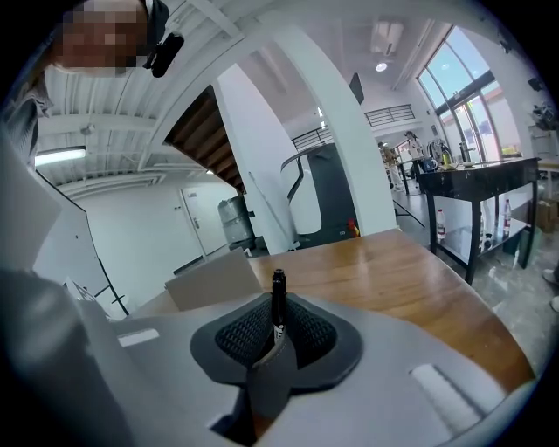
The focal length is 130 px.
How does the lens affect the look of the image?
It's a wide fisheye view with curved lines and dark corners.
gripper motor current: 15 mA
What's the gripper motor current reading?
15 mA
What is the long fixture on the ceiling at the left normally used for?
It's a light, used to illuminate the room.
In this picture, how far from the camera is the spot at x=215, y=278, in feet? Digits only.
0.4
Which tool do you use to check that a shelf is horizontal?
a spirit level
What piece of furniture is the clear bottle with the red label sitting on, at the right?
the black table's lower shelf
